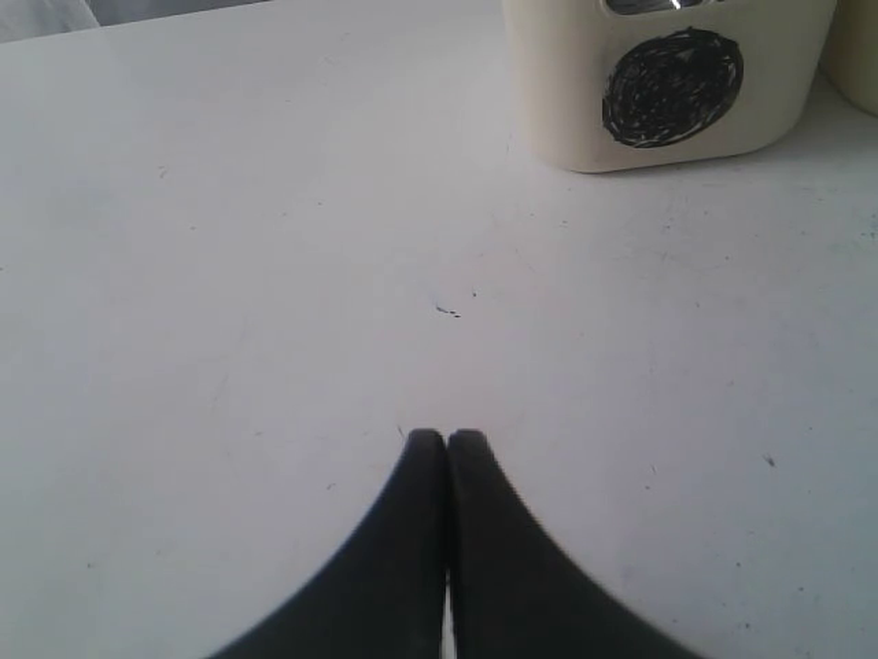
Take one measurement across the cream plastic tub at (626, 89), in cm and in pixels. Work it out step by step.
Actual size ≈ 14.5 cm
Edges: (519, 85), (810, 85)
Size in pixels = 810 - 519 = 291 px
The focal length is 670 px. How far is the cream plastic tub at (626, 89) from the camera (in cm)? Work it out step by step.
Depth = focal length · actual size / size in pixels = 670 · 14.5 / 291 = 33.4 cm
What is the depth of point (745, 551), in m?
0.221
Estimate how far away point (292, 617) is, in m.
0.066
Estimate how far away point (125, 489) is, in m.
0.275
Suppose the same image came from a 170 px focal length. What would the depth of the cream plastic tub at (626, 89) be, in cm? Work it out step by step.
Depth = focal length · actual size / size in pixels = 170 · 14.5 / 291 = 8.5 cm
